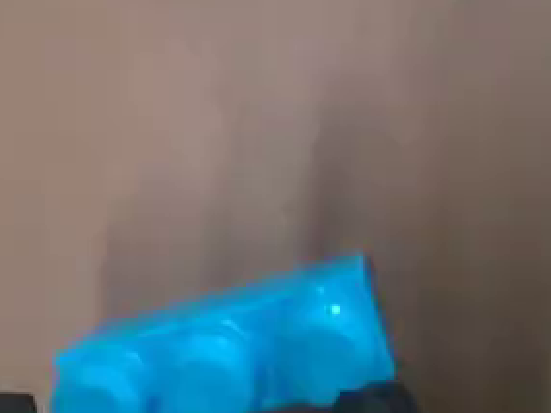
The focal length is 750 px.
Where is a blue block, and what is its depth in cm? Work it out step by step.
Location: (222, 359)
Edges: (52, 412), (380, 318)
Size in the image = √((380 − 52)² + (412 − 318)²) = 341 px
Actual size ≈ 9.2 cm
Depth = focal length × actual size / size in the image = 750 × 9.2 / 341 = 20.2 cm
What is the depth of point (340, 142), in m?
0.24
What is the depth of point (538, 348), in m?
0.23
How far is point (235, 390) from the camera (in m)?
0.20
